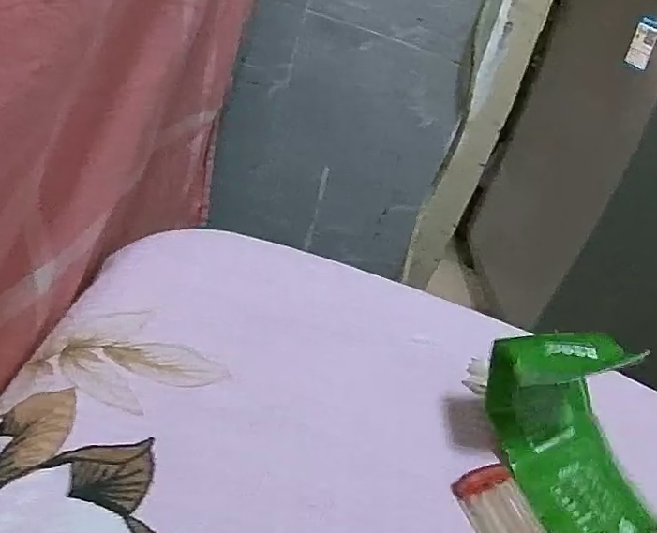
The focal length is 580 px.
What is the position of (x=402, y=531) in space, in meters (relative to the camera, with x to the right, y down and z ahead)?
(0.024, 0.075, 0.154)

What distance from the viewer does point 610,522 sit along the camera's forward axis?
0.601ft

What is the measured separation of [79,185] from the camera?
0.171 meters

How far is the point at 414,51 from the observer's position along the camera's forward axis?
0.476 metres

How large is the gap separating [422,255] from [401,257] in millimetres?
24

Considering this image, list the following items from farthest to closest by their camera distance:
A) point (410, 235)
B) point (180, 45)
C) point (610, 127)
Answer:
1. point (610, 127)
2. point (410, 235)
3. point (180, 45)

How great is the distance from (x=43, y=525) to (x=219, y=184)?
1.498 ft

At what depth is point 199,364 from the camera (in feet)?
0.592

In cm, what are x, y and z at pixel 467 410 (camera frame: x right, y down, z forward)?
(5.4, 5.2, 21.1)

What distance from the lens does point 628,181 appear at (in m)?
0.878

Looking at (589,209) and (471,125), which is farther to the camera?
(589,209)

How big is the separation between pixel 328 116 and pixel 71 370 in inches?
15.64

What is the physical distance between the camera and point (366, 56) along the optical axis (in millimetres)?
480

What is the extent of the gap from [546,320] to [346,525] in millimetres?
974

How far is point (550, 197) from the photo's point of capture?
3.586 ft

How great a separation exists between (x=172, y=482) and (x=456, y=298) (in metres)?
1.211

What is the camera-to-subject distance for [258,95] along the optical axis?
50.1cm

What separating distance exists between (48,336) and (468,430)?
152mm

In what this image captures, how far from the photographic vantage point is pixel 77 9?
123 millimetres

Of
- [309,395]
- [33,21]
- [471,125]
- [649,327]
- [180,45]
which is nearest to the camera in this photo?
[33,21]

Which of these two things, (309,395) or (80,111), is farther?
(309,395)

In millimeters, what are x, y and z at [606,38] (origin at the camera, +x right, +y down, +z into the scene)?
(555, -457, 960)
